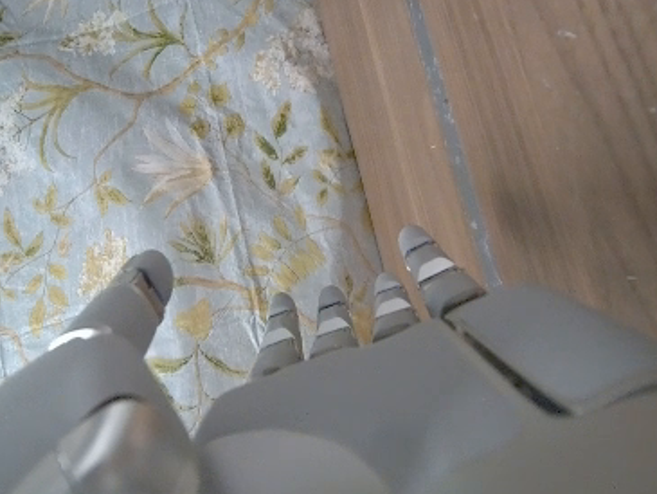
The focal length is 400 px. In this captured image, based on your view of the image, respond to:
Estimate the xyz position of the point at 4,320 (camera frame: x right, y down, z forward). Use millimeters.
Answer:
(-405, 84, 445)

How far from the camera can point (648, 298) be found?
0.503 ft

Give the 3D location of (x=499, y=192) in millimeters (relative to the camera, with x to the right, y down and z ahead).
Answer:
(88, -26, 227)

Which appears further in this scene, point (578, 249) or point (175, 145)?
point (175, 145)

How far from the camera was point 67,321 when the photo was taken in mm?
442

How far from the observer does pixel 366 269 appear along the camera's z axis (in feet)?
1.655

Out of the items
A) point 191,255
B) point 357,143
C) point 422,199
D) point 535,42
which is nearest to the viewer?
point 535,42

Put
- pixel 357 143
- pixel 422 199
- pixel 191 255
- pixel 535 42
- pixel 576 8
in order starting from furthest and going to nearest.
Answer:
pixel 357 143 > pixel 191 255 > pixel 422 199 > pixel 535 42 > pixel 576 8

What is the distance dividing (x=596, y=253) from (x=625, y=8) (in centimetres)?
7.8

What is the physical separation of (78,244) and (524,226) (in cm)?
47.3

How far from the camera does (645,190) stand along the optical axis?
0.146 m

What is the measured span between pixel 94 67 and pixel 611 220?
0.603m

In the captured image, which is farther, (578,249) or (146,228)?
(146,228)

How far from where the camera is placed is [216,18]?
54.7cm

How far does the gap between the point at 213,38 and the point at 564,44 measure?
0.493 meters

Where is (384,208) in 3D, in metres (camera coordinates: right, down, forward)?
(0.057, -0.039, 0.450)

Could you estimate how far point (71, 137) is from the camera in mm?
483

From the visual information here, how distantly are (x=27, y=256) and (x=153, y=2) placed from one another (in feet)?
1.221

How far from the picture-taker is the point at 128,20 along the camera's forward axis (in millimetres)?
549

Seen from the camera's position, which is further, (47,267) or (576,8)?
(47,267)

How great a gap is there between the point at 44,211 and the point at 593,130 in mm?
553

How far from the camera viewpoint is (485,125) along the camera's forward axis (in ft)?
0.740

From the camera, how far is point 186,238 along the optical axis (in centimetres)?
45.7
